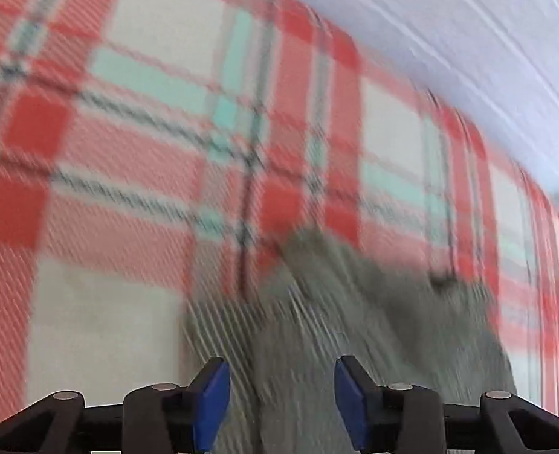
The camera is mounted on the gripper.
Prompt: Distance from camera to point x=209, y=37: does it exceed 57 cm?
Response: Nope

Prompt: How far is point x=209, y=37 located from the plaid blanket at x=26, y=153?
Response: Estimated: 15.0 cm.

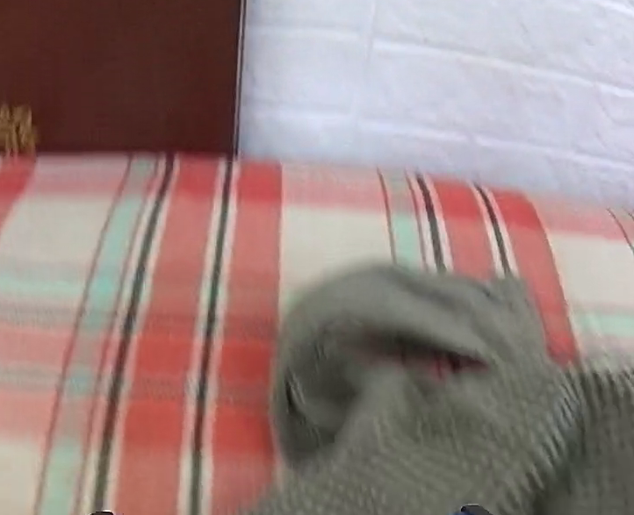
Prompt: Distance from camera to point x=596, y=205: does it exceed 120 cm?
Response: Nope

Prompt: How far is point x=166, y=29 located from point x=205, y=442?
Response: Estimated: 30.1 cm.

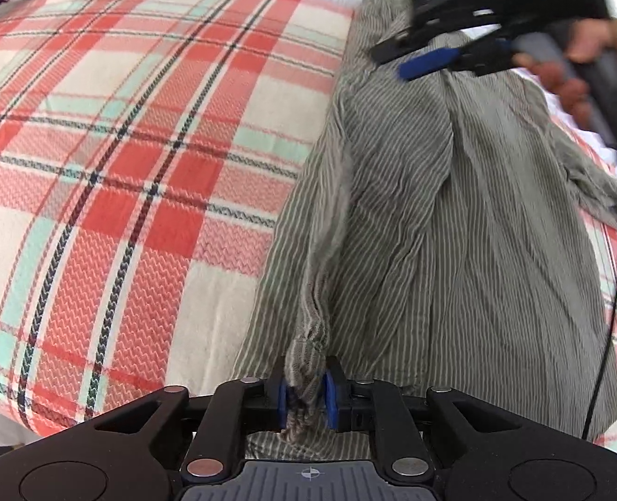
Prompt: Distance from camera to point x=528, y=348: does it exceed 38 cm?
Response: Nope

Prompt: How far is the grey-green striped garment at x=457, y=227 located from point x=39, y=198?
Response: Estimated: 31.3 cm.

